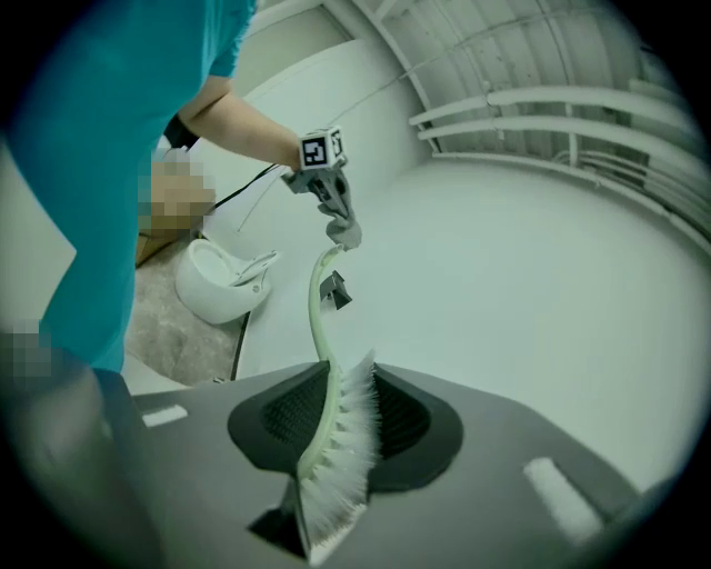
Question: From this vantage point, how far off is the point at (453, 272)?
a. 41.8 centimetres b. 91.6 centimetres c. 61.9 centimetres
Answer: c

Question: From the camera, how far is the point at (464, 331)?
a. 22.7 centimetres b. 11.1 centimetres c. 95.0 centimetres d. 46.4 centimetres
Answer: d

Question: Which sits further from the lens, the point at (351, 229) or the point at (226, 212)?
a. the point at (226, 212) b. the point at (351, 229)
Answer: a

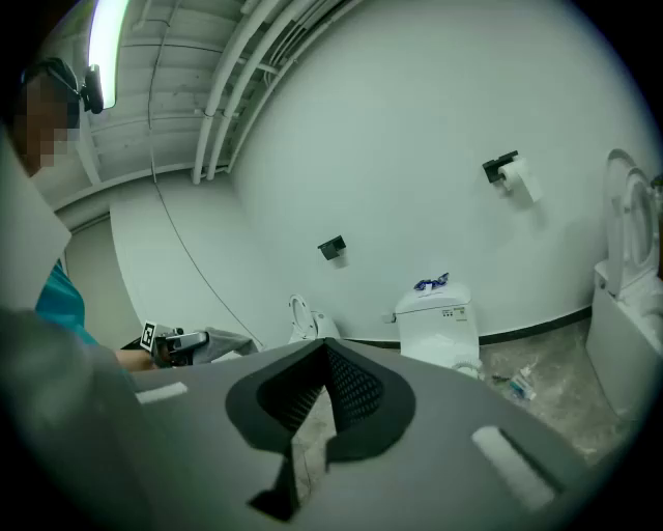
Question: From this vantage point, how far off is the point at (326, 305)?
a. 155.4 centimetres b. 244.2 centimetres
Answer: a

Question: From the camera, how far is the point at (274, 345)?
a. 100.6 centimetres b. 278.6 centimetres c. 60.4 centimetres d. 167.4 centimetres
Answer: d

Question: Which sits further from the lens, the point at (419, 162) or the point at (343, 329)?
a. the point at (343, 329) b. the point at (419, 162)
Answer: a

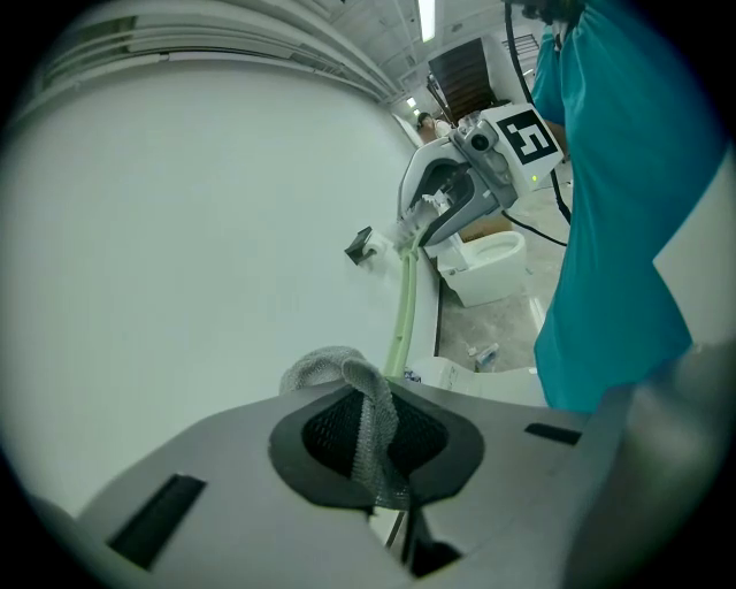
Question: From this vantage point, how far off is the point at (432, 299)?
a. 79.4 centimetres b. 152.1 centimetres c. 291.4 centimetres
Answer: b

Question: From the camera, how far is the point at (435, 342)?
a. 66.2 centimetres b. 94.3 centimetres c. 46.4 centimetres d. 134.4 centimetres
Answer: d

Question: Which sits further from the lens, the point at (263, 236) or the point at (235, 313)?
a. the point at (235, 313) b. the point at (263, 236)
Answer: b

